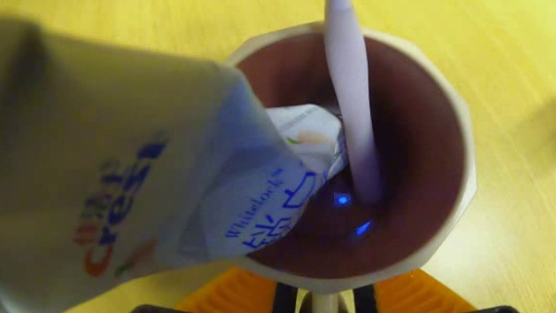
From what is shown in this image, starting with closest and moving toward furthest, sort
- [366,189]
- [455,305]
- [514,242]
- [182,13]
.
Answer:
[455,305] → [366,189] → [514,242] → [182,13]

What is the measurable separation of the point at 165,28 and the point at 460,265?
1.048ft

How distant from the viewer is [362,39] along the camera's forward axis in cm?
7.9

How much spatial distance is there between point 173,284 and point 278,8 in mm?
261

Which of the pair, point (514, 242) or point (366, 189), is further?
point (514, 242)

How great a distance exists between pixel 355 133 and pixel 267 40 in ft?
0.138

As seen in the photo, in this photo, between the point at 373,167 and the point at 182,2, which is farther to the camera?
the point at 182,2

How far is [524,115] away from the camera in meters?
0.197

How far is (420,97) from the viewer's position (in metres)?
0.085

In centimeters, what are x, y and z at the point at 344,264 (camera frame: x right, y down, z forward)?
(1.8, 3.7, 8.7)

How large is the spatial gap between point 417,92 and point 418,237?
49 millimetres

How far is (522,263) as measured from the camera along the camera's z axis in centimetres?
17.0

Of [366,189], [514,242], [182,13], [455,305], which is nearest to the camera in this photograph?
[455,305]

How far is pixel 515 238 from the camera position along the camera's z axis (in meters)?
0.176

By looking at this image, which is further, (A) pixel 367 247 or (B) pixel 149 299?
(B) pixel 149 299

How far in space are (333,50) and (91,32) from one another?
0.292 m

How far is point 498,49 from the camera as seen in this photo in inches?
8.46

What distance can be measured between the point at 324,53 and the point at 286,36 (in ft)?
0.045

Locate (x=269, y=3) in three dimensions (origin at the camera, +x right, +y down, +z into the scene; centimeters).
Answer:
(-1.2, -15.2, 24.6)

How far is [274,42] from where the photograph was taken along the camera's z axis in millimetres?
87

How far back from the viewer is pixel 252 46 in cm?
8.7

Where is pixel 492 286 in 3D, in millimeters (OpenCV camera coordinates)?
(145, 117, 169)

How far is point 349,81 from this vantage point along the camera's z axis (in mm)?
84
